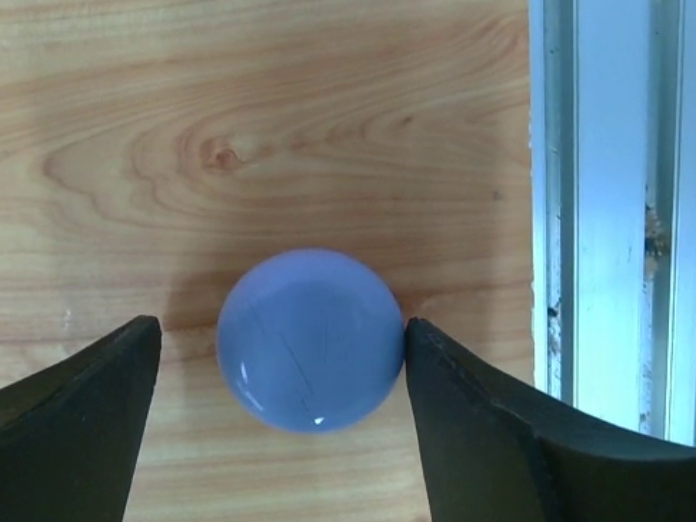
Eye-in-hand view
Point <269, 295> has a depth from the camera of 5.5 in.
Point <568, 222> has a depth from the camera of 6.8 in.
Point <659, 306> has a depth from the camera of 7.5 in.
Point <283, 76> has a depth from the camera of 5.8 in.
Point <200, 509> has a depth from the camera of 6.6 in.
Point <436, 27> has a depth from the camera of 5.7 in.
